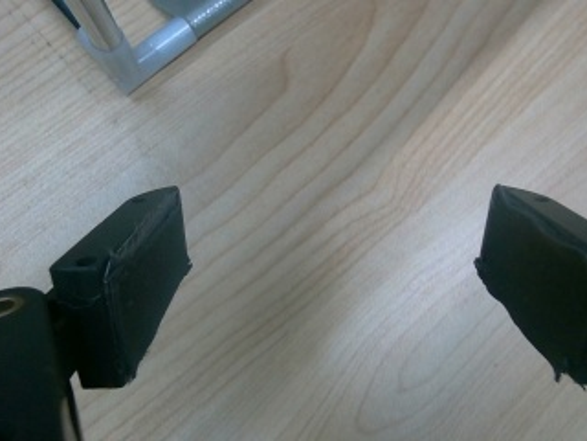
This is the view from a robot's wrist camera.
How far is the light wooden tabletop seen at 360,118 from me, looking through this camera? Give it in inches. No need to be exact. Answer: 6
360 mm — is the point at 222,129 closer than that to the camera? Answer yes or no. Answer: yes
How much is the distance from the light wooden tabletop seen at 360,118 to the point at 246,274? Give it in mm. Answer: 78
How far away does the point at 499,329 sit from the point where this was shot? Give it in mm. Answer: 154
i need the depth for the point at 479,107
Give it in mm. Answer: 169
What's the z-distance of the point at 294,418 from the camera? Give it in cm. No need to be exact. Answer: 14
